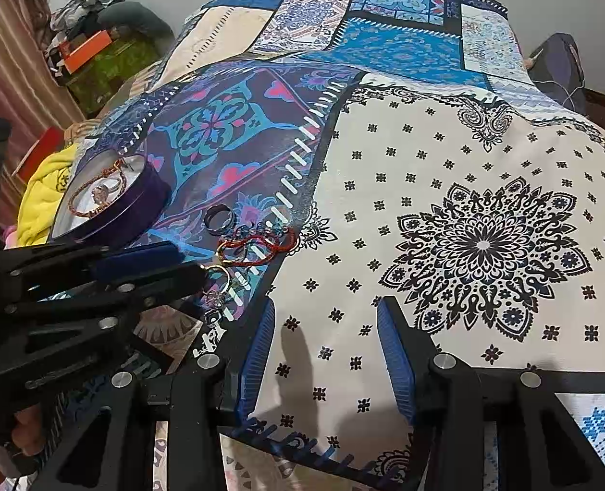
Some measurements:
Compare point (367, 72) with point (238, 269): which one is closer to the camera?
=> point (238, 269)
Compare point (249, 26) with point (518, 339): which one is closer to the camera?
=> point (518, 339)
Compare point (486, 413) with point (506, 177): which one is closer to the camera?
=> point (486, 413)
